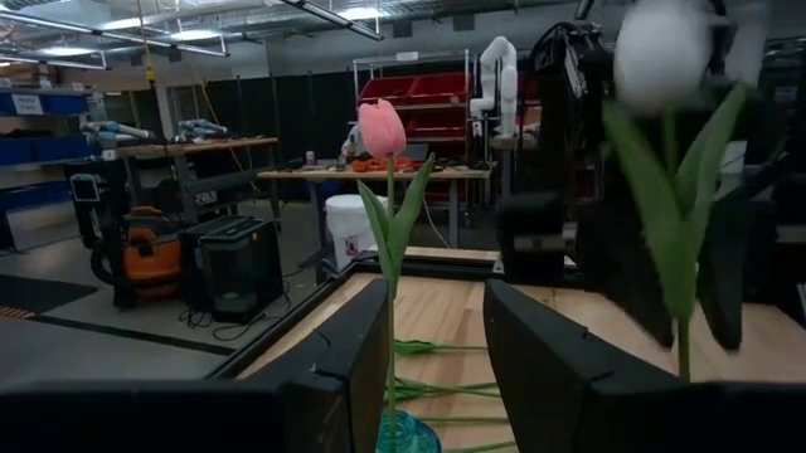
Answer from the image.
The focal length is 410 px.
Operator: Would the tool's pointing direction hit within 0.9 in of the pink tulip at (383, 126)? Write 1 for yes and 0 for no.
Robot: 0
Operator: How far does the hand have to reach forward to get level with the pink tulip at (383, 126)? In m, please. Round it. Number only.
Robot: 0.21
